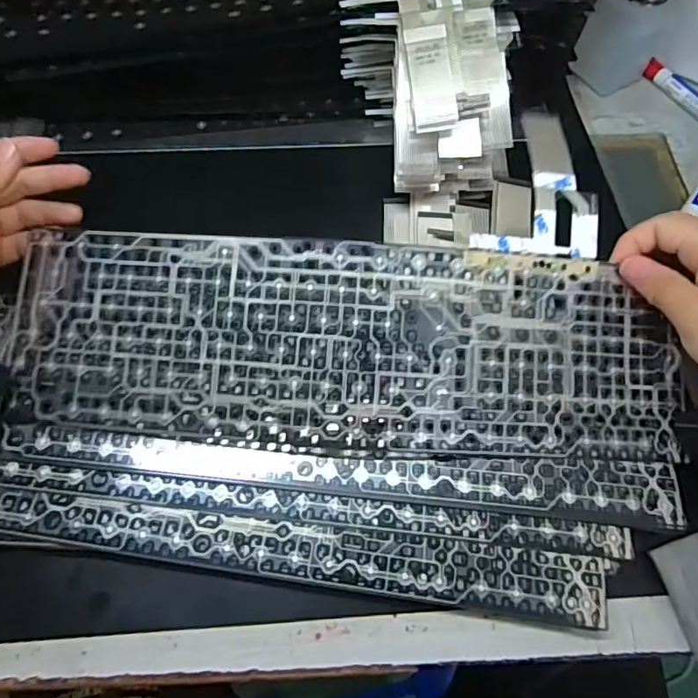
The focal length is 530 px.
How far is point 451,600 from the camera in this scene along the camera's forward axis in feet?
1.001

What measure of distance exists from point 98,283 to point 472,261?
233mm

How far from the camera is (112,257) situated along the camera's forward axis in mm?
333

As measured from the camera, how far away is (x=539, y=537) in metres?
0.315

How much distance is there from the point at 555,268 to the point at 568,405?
3.32 inches

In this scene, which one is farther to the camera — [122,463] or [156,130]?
[156,130]

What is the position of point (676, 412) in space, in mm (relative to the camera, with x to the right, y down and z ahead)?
(207, 38, 339)

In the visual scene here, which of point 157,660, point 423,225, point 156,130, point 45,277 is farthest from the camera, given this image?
point 156,130

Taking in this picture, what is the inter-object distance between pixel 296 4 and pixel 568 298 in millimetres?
281

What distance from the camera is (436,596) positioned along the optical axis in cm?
30.5

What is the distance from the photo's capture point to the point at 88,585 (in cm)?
31.7

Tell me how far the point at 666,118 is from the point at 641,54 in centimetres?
6.5

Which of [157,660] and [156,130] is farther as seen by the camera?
[156,130]

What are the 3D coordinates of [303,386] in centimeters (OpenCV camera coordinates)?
(-2.6, 2.0, 31.7)

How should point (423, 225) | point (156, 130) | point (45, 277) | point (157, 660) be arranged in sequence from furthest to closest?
point (156, 130) > point (423, 225) > point (45, 277) > point (157, 660)

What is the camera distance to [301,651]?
0.305 meters

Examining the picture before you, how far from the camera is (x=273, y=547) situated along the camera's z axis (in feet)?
1.024

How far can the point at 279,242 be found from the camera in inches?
12.46

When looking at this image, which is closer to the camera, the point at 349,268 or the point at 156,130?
the point at 349,268

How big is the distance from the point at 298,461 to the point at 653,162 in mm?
394

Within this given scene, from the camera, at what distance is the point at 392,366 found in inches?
12.43

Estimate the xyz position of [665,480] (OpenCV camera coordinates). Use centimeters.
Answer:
(19.0, 7.7, 32.8)

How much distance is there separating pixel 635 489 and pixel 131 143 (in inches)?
18.05
